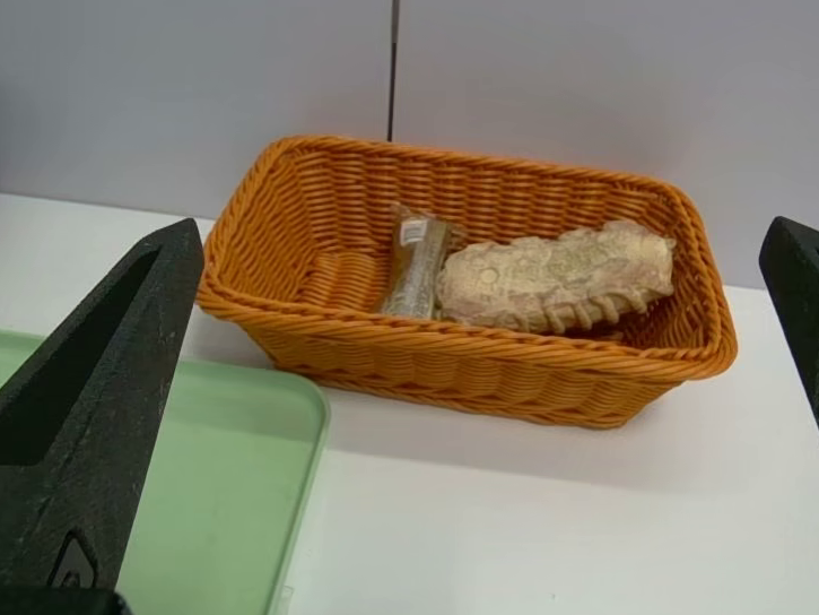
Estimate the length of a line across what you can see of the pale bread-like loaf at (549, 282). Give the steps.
Real size ≈ 14.2 cm
Opposite edges: (439, 301), (672, 263)
Apparent size = sqrt((672 - 439)^2 + (301 - 263)^2) = 236 px
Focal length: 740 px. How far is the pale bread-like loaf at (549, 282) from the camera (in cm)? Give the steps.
Distance = focal length * real size / apparent size = 740 * 14.2 / 236 = 44.5 cm
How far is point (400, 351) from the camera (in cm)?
39.6
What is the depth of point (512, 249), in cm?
48.1
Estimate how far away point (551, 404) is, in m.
0.42
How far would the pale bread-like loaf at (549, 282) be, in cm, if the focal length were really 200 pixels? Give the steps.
Distance = focal length * real size / apparent size = 200 * 14.2 / 236 = 12.0 cm
